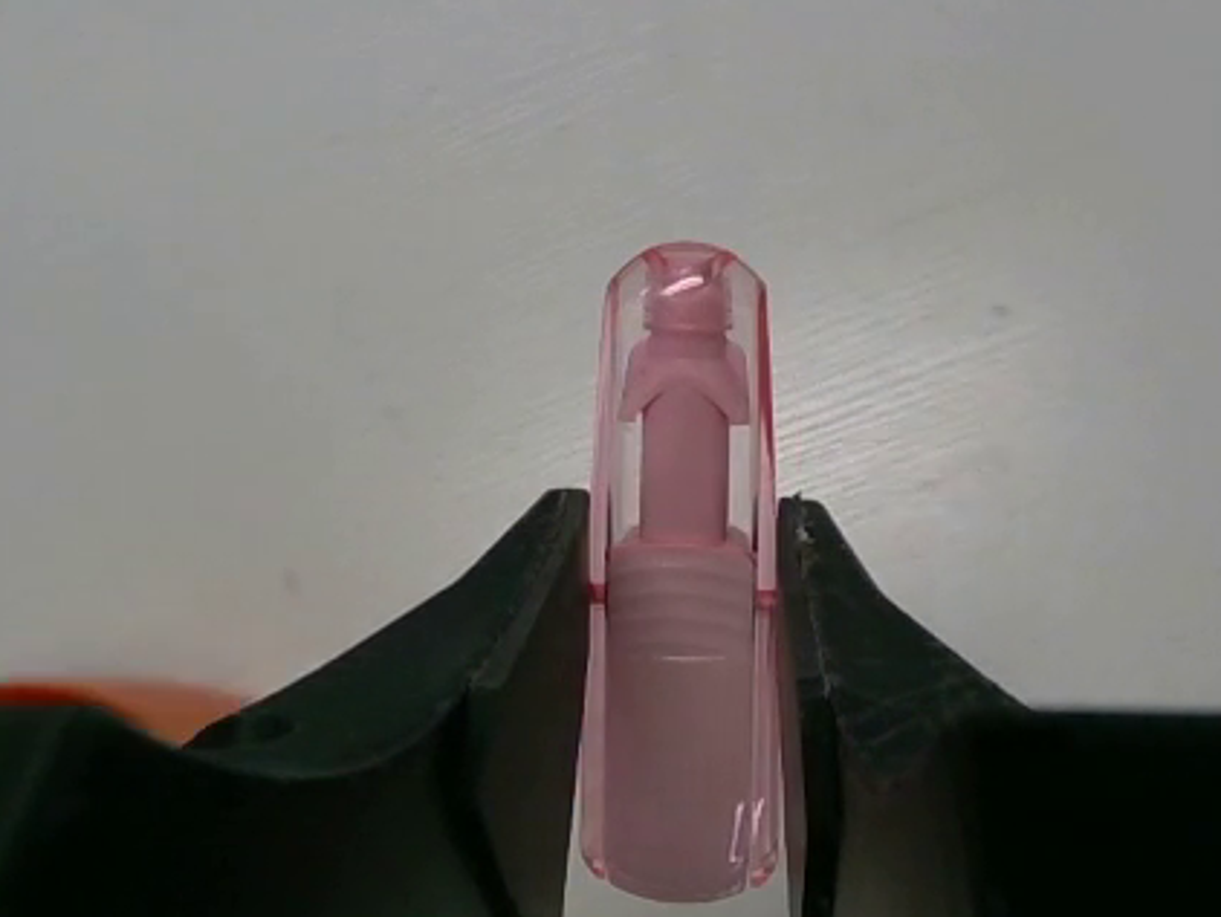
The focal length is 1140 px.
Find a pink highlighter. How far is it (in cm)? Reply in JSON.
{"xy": [681, 519], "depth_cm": 13.8}
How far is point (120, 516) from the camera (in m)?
0.39
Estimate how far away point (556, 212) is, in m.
0.41
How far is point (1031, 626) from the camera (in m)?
0.36
